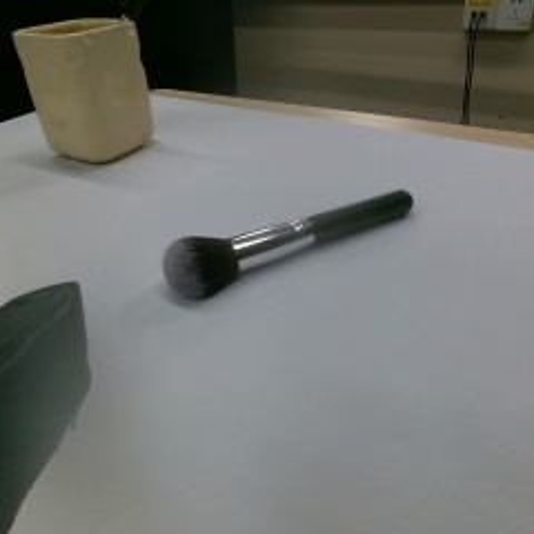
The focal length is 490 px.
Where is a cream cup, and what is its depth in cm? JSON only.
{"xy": [83, 87], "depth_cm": 39.2}
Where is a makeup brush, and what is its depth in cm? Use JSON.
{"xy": [283, 241], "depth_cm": 27.9}
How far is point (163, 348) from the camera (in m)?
0.23
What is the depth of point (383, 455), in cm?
17.5
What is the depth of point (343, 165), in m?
0.40
